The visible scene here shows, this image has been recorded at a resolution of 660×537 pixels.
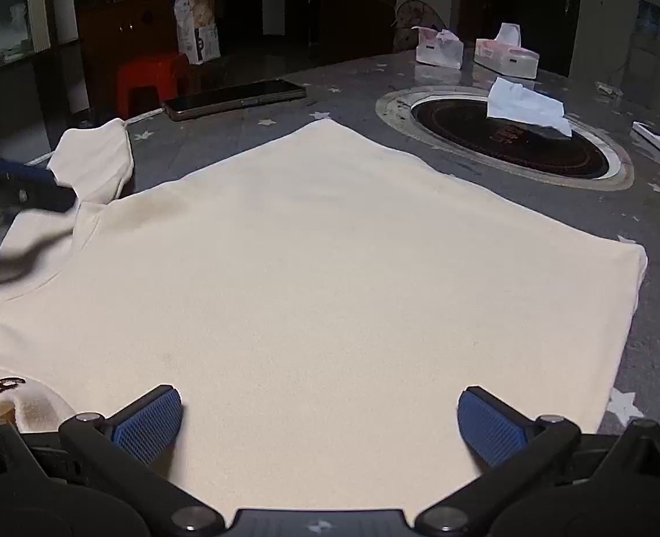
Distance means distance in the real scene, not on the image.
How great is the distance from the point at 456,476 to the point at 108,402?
13.2cm

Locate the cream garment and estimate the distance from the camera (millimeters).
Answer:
(319, 293), 198 millimeters

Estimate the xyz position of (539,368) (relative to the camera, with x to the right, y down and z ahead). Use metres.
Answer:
(0.090, 0.041, 0.164)

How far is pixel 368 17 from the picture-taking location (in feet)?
11.545

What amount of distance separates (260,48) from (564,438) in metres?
4.976

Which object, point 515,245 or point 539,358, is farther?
point 515,245

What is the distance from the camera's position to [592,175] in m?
0.363

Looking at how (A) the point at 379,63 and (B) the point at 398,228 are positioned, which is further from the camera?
(A) the point at 379,63

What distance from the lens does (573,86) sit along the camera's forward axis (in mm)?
741

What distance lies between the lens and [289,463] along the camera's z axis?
0.131 meters

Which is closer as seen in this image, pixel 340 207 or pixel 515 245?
pixel 515 245

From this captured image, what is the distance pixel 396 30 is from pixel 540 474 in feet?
14.872

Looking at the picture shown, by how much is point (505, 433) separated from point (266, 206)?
198 millimetres

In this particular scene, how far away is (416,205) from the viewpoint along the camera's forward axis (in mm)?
267

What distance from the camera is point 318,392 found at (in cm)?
15.5

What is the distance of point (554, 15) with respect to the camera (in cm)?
354.1

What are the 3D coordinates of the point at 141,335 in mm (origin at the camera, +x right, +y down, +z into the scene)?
(-83, 29, 173)

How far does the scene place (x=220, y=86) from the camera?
225.2 centimetres

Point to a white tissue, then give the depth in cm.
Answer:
(527, 108), 50.9 cm
